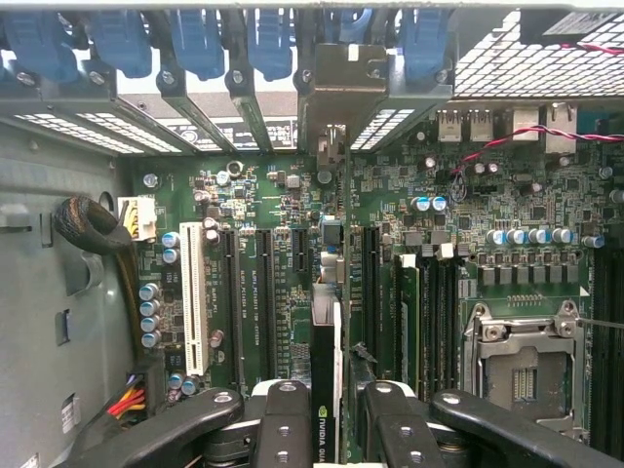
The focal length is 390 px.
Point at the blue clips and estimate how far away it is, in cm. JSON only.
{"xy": [194, 40], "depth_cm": 9.8}
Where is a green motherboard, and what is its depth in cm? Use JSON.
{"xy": [253, 186], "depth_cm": 22.3}
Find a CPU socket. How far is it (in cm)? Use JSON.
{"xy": [522, 362], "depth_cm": 23.3}
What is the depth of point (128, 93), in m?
0.12
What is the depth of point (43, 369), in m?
0.15
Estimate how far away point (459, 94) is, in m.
0.18
